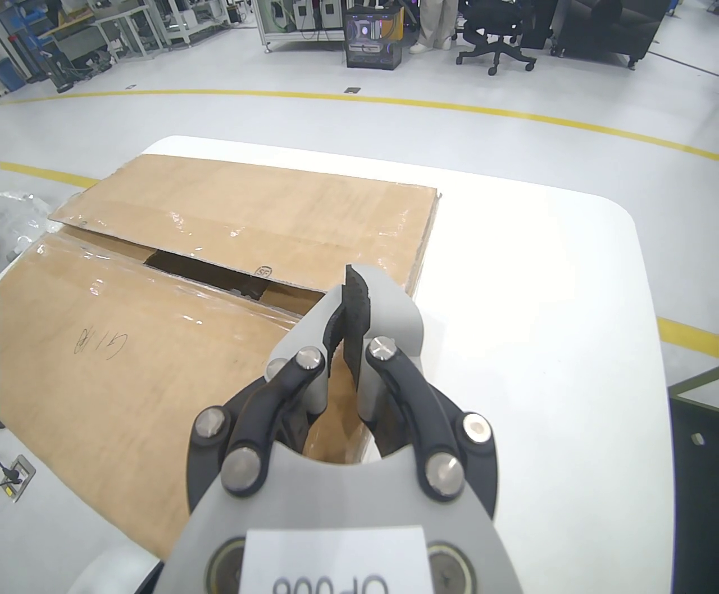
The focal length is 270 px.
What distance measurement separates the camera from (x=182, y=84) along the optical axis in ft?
8.753

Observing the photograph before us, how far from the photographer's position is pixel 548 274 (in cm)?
32.2

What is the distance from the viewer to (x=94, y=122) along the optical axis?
2424 mm

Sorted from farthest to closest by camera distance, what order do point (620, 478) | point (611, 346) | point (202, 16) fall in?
point (202, 16), point (611, 346), point (620, 478)

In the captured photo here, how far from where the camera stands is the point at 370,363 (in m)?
0.082

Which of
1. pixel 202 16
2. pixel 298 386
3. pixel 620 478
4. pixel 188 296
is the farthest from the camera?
pixel 202 16

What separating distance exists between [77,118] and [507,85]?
4026 mm

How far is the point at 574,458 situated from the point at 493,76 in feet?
8.893

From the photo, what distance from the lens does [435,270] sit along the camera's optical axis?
34.9 cm

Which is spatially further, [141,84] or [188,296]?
[141,84]

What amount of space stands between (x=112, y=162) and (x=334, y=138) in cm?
163.4

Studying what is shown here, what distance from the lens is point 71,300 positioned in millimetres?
183

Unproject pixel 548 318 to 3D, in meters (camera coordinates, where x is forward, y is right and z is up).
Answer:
(0.292, 0.230, -0.035)

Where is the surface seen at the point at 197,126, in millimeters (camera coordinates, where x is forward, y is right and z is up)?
(2054, -1147, 1251)

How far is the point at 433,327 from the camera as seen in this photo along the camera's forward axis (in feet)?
1.009

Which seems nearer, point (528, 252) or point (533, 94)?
point (528, 252)

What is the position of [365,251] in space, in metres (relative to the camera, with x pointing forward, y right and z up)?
(0.164, 0.012, 0.022)

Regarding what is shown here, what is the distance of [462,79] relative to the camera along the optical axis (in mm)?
2009

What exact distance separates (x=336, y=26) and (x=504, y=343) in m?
3.450

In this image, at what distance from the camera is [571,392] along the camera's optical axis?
249 mm

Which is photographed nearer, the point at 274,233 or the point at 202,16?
the point at 274,233

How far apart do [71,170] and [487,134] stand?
295.3 centimetres

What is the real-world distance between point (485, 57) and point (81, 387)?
324.8 cm
